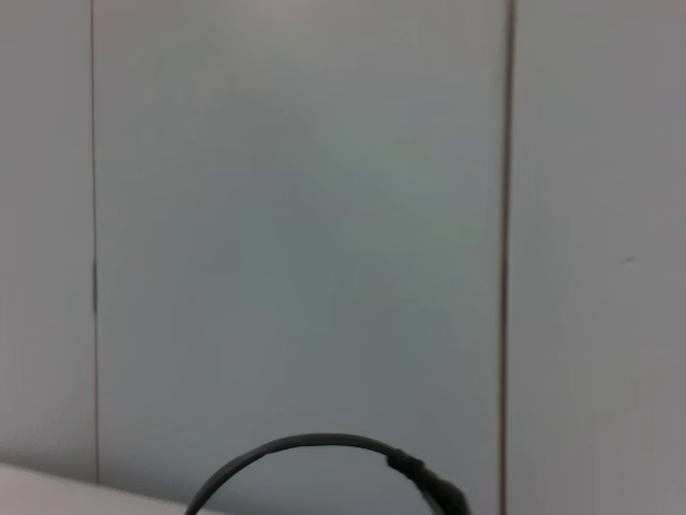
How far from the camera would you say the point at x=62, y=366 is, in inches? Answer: Maybe 25.1 in.
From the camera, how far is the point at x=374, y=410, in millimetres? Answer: I'd say 499 mm.
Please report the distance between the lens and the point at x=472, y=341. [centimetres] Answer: It's about 46.0 cm away.
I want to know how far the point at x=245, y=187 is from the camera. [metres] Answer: 0.539 m from the camera.
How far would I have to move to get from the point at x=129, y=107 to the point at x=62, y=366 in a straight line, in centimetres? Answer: 25.9 cm or so.
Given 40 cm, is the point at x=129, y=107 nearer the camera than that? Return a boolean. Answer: false
